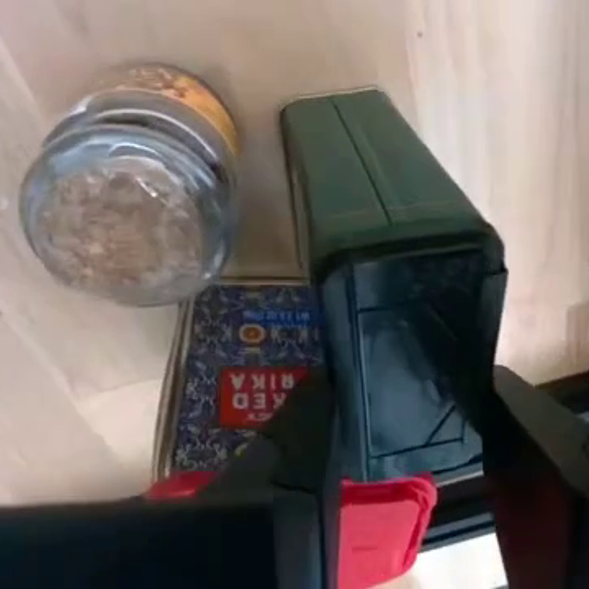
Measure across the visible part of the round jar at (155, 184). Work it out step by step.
Real size: about 3.6 cm
Opposite edges: (24, 181), (231, 186)
Apparent size = sqrt((231 - 24)^2 + (186 - 181)^2) = 207 px
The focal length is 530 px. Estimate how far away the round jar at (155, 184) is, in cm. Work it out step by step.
Depth = focal length * real size / apparent size = 530 * 3.6 / 207 = 9.2 cm
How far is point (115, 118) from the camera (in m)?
0.097
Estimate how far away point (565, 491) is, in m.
0.068
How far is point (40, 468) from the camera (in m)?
0.216
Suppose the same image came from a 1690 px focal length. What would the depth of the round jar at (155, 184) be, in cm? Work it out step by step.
Depth = focal length * real size / apparent size = 1690 * 3.6 / 207 = 29.4 cm
